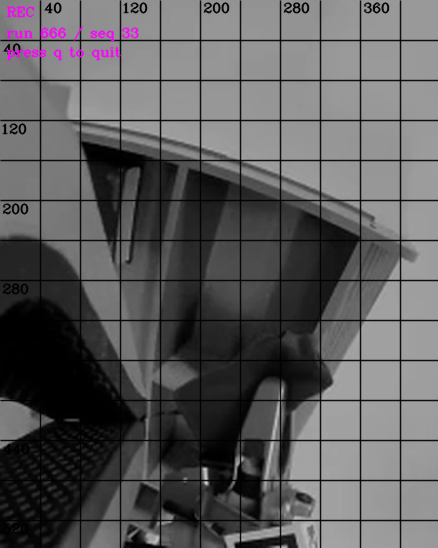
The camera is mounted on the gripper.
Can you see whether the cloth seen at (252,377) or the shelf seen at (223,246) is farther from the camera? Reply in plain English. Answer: It would be the shelf.
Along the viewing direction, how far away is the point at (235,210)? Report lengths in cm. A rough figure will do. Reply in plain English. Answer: I'd say 51 centimetres.
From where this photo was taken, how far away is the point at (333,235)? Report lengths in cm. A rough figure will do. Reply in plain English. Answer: 46 centimetres, roughly.
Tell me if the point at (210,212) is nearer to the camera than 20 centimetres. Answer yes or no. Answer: no
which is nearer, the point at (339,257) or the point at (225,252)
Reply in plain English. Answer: The closer one is the point at (339,257).
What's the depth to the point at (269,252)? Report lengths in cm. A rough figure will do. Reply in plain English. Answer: The point at (269,252) sits about 50 centimetres away.
